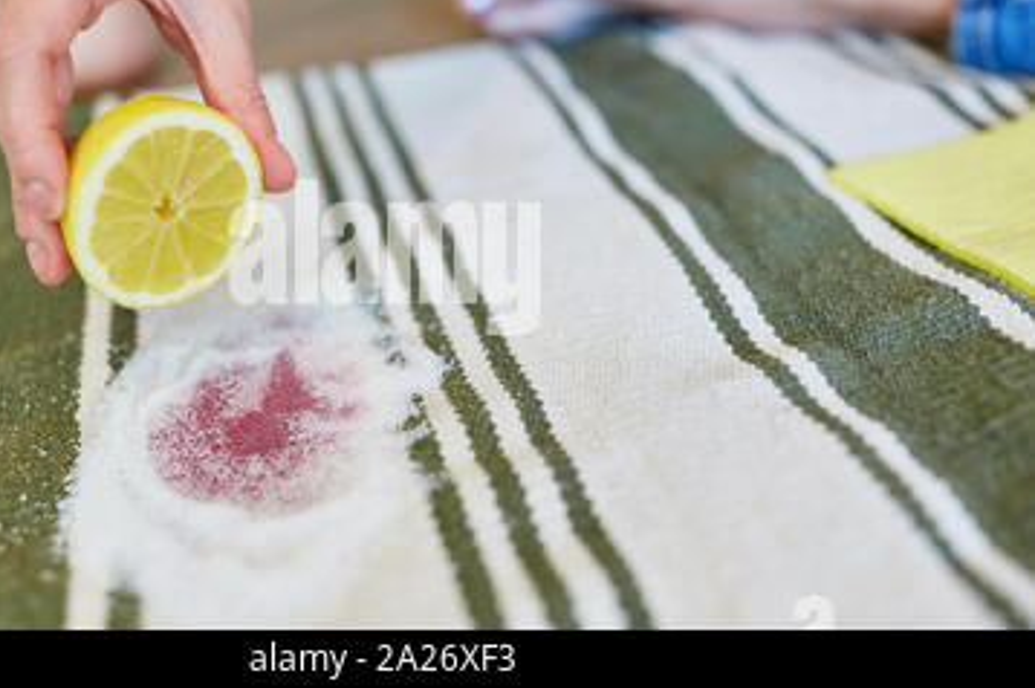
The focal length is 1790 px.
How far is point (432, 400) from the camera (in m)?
0.543
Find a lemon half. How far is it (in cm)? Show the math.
Location: (160, 200)
Opposite edges: (111, 299), (206, 108)
Size in the image = √((206 - 111)² + (299 - 108)²) = 213 px
Actual size ≈ 6.2 cm
Distance = focal length × actual size / size in the image = 1790 × 6.2 / 213 = 52.1 cm
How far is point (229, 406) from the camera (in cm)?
54.9
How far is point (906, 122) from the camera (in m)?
0.660
